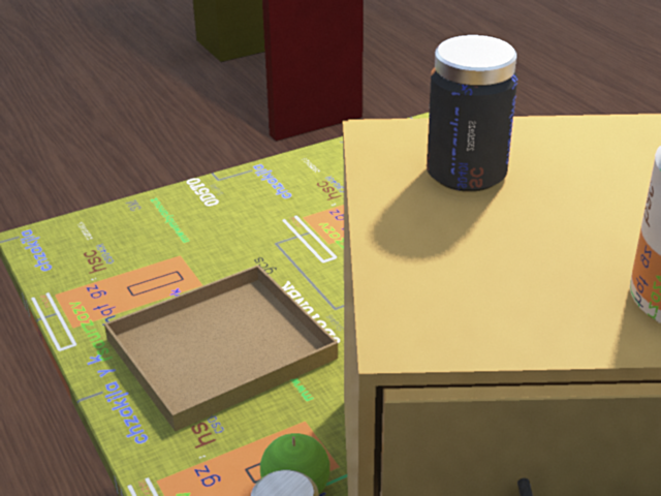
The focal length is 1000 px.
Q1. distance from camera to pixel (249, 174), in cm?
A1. 143.7

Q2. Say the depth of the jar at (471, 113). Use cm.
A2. 72.4

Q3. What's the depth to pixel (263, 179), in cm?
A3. 142.4

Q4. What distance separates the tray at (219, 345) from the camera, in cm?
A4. 112.5

